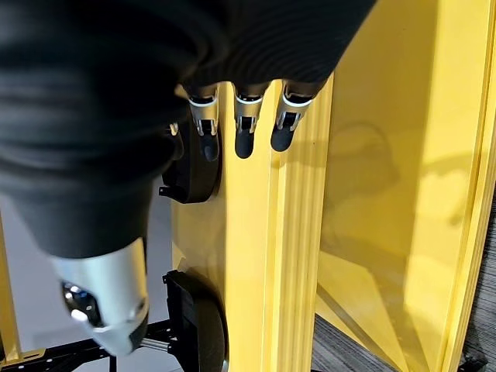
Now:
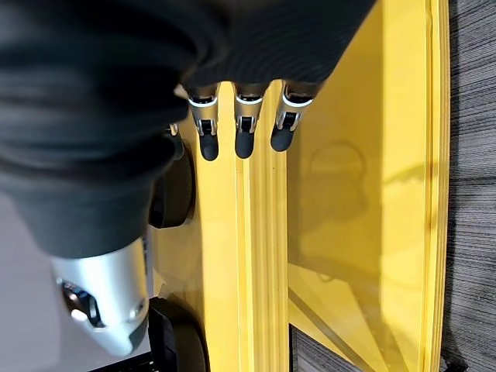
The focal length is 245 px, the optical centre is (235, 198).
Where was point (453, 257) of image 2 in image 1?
[488, 251]
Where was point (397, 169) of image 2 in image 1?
[439, 155]
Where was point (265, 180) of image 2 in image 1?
[303, 158]
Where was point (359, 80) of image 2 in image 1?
[406, 48]
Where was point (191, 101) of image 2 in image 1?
on the gripper
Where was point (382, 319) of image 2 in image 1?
[403, 308]
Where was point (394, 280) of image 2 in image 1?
[422, 270]
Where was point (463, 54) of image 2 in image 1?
out of view
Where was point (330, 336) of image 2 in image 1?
[345, 320]
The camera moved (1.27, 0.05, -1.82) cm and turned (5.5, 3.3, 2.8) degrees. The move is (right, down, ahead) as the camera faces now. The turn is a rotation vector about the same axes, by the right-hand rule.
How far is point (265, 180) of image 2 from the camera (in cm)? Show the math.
In image 1: (303, 158)
Lens distortion: small
Without the rotation = (303, 158) rotated by (-5.5, -3.3, -2.8) degrees = (286, 179)
Parallax in x = 286 − 265 = 21 px
Pixels from centre = 286 − 235 = 51 px
Depth = (focal length × move right − pixels from centre × move ahead) / parallax = (245 × 1.27 − 51 × (-1.82)) / 21 = (311.15 − (-92.82)) / 21 = 403.97 / 21 = 19.2 cm
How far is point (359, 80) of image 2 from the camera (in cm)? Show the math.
In image 1: (406, 48)
Lens distortion: small
Without the rotation = (406, 48) rotated by (-5.5, -3.3, -2.8) degrees = (372, 76)
Parallax in x = 372 − 359 = 13 px
Pixels from centre = 372 − 235 = 137 px
Depth = (focal length × move right − pixels from centre × move ahead) / parallax = (245 × 1.27 − 137 × (-1.82)) / 13 = (311.15 − (-249.34)) / 13 = 560.49 / 13 = 43.1 cm
